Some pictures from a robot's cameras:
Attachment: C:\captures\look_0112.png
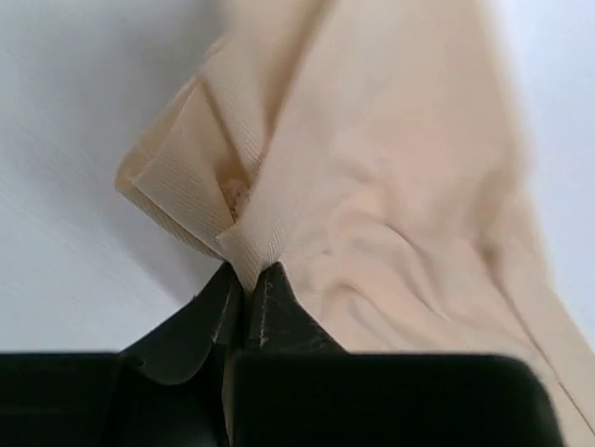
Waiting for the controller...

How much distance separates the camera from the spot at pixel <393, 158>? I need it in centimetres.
26.0
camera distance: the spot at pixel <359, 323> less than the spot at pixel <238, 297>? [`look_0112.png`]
No
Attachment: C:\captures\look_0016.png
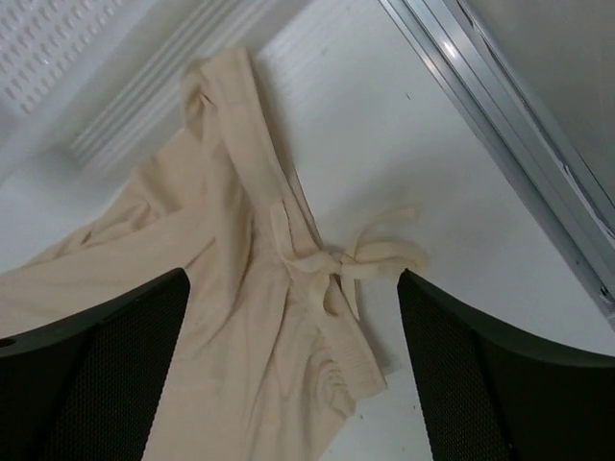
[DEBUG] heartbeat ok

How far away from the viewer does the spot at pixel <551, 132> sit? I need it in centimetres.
28.3
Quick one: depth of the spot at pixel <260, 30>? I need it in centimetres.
27.4
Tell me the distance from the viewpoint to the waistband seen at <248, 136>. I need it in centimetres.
29.5
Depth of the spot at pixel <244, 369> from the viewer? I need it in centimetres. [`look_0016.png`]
35.7
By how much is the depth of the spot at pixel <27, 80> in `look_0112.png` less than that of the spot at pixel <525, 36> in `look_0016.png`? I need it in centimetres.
4.1
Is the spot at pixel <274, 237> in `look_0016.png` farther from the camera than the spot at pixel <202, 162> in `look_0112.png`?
Yes
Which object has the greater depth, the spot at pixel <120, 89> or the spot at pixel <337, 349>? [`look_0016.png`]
spot at pixel <337, 349>
